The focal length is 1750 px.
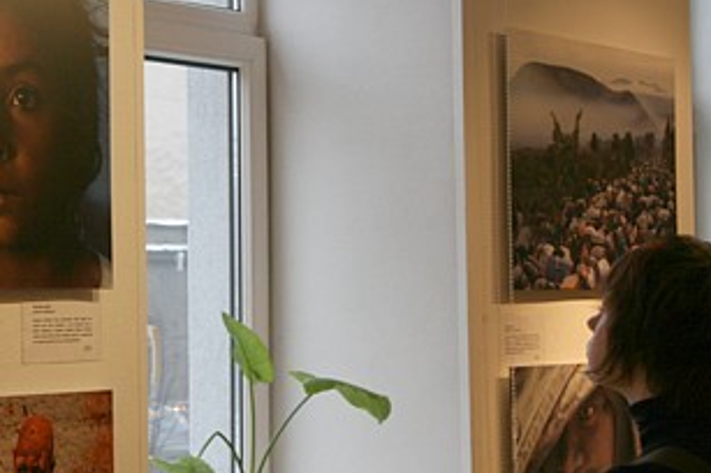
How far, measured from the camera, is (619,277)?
2662mm

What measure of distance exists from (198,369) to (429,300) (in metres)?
0.57

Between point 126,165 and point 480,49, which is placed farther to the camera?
point 480,49

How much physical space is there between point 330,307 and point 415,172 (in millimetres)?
386

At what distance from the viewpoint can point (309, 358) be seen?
166 inches

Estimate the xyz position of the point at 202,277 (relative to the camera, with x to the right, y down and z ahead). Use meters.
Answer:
(-0.36, 0.10, 4.15)

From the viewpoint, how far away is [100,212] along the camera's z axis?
311cm

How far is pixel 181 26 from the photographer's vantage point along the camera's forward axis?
4.09 m

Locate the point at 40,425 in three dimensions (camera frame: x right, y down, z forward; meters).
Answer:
(-0.54, 0.32, 2.96)

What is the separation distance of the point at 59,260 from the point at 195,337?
1.11 m

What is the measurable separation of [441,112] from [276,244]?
21.4 inches

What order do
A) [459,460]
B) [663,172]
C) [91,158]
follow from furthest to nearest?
[663,172], [459,460], [91,158]

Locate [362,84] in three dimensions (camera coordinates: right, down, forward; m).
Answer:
(0.02, -0.36, 4.17)

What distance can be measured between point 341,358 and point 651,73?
1220mm

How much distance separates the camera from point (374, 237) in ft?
13.6

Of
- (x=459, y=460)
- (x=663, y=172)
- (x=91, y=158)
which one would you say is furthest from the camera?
(x=663, y=172)

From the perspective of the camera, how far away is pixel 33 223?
2.99m

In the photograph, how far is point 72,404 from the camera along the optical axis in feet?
9.94

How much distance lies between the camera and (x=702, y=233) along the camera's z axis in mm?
6026

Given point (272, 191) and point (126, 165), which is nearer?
point (126, 165)

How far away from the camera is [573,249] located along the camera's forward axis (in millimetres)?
4366

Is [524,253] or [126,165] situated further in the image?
[524,253]

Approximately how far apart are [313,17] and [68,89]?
1310mm
